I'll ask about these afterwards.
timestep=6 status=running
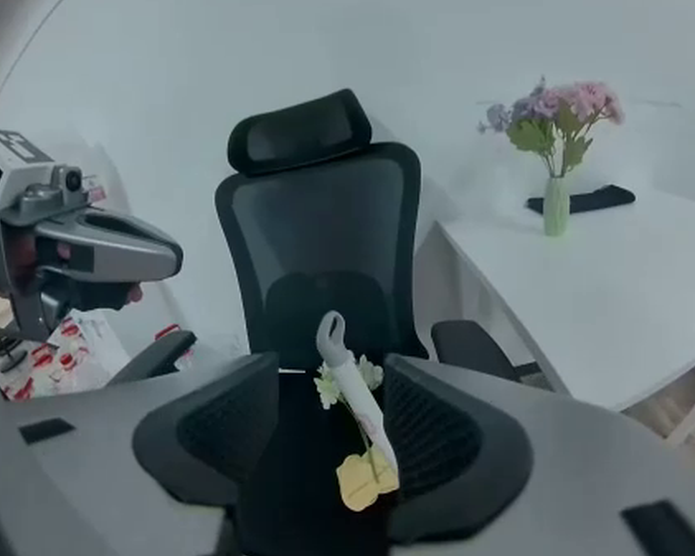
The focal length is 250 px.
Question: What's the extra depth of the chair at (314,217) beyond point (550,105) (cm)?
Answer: 24.9cm.

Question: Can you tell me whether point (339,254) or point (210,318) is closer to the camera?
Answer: Point (339,254).

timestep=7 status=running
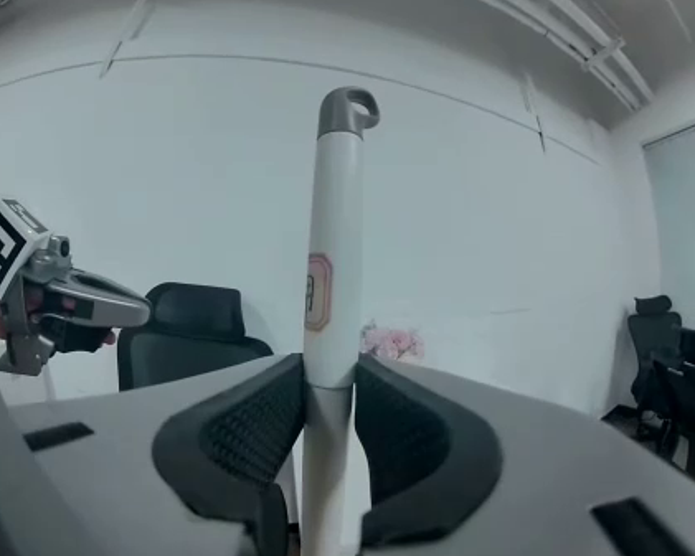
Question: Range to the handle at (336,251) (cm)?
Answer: 9.6cm.

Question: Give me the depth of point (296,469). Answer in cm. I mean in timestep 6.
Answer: 44.7cm.

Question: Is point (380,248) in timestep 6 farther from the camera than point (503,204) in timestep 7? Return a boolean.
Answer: False

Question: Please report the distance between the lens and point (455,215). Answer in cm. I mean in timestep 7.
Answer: 103.5cm.

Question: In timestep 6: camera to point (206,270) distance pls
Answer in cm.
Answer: 81.8cm.

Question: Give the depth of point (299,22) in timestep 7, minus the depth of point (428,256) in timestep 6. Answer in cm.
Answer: 11.2cm.

